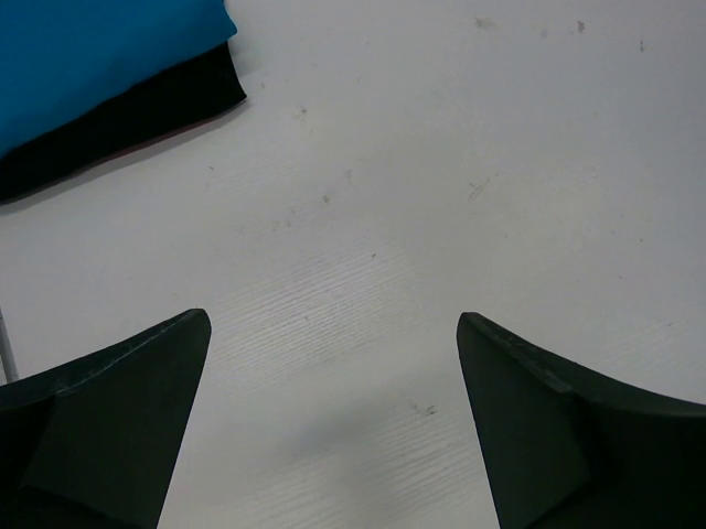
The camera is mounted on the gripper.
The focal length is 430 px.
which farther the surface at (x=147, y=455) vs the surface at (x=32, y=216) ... the surface at (x=32, y=216)
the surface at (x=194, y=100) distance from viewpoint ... 346 mm
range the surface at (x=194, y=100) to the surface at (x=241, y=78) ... 59 mm
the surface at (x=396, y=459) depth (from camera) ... 323 mm
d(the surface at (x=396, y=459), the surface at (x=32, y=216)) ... 354 mm
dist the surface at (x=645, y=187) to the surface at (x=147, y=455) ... 425 mm
